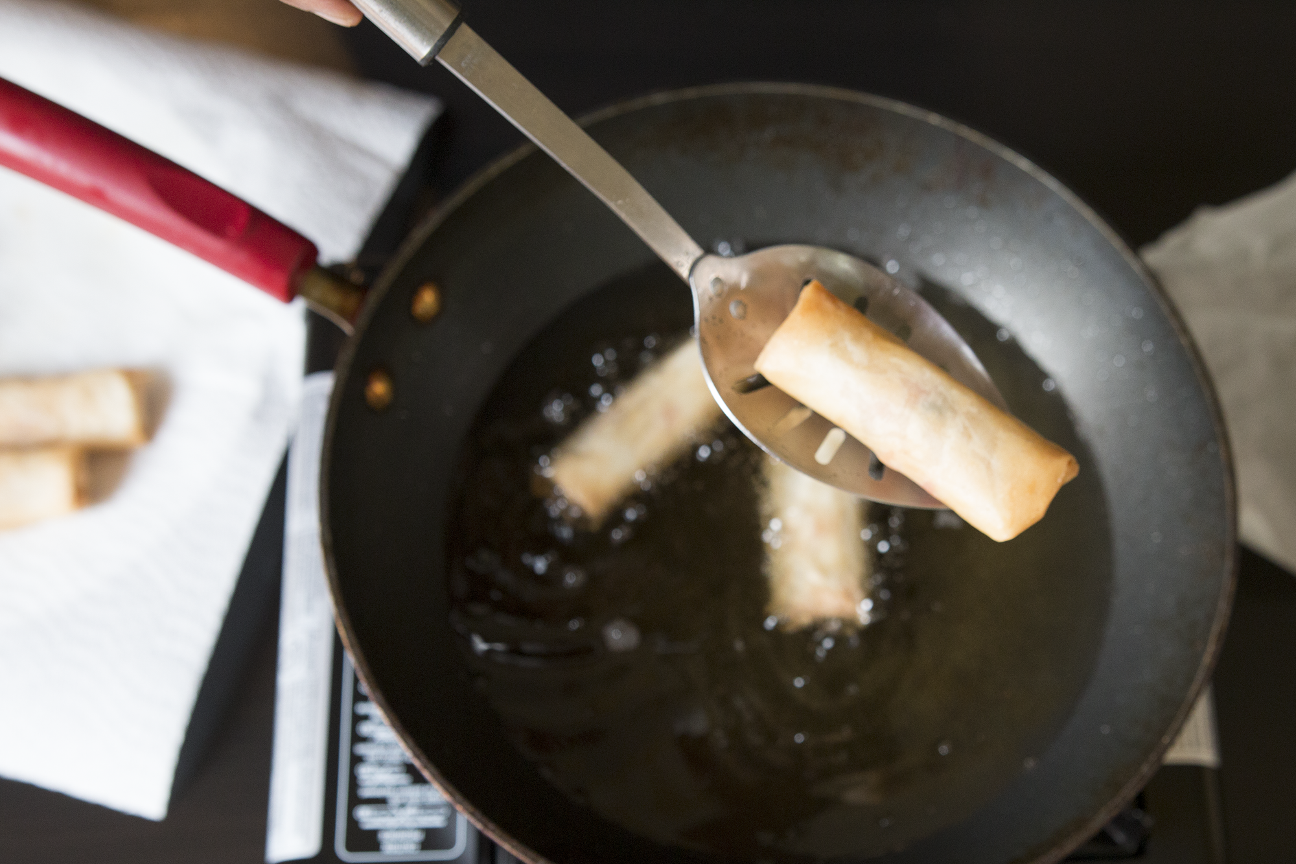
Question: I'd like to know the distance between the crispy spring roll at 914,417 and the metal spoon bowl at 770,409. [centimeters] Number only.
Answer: 4.2

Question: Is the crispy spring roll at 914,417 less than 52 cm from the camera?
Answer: yep

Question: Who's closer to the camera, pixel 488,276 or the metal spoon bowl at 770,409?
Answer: metal spoon bowl at 770,409

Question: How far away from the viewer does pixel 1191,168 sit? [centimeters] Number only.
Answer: 44.5

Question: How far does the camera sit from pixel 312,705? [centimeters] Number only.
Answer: 36.1

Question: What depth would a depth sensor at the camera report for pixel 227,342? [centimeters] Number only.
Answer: 40.5

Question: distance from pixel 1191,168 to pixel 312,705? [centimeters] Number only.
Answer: 37.2

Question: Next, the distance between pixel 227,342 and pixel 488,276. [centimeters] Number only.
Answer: 9.5

